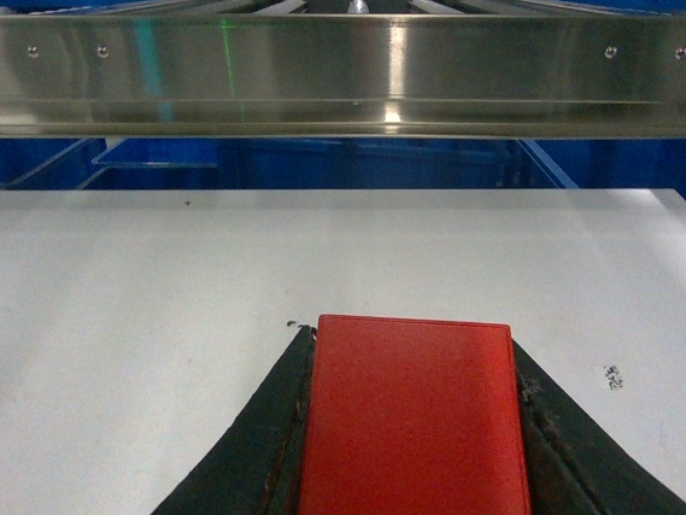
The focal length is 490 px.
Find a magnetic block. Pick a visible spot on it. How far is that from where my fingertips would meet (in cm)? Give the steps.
Where the fingertips would meet: at (399, 346), depth ≈ 10.1 cm
Magnetic block: at (411, 413), depth ≈ 7.5 cm
Ahead = object depth - fingertip depth = 7.5 - 10.1 = -2.6 cm
Right of the fingertips ≈ -0.1 cm
Down from the fingertips ≈ 0.4 cm
Straight-line distance = sqrt(ahead^2 + right^2 + down^2) = sqrt((-2.6)^2 + (-0.1)^2 + 0.4^2) = 2.6 cm
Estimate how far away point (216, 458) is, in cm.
6.4
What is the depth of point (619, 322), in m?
0.361
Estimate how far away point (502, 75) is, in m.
0.397
